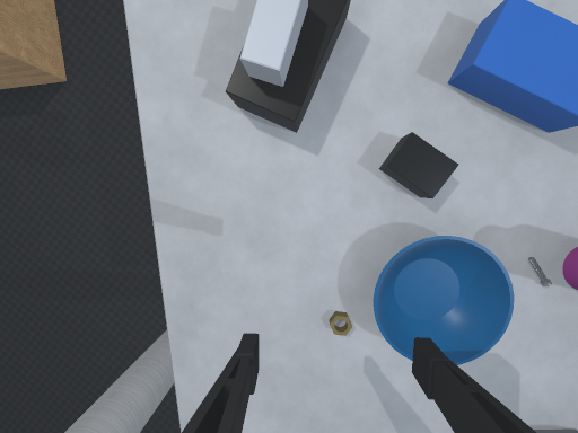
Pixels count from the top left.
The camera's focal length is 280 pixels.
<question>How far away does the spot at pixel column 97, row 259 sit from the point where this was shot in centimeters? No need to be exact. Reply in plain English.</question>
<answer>Depth: 109 centimetres.</answer>
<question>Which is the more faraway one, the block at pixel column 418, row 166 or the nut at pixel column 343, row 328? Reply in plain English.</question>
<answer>Looks like the nut.</answer>
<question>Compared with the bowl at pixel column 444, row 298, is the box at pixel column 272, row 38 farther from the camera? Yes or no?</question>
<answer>no</answer>
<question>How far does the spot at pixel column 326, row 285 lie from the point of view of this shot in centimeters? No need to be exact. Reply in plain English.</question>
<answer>The camera is 27 centimetres from the spot at pixel column 326, row 285.</answer>
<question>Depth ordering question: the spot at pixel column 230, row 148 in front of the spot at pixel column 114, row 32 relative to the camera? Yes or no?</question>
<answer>yes</answer>
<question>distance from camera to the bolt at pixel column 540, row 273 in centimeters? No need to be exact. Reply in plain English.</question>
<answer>26 centimetres.</answer>
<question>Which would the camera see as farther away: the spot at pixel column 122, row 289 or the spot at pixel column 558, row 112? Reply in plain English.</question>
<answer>The spot at pixel column 122, row 289 is more distant.</answer>
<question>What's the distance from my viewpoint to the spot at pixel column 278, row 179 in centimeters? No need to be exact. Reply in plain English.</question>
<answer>27 centimetres, roughly.</answer>
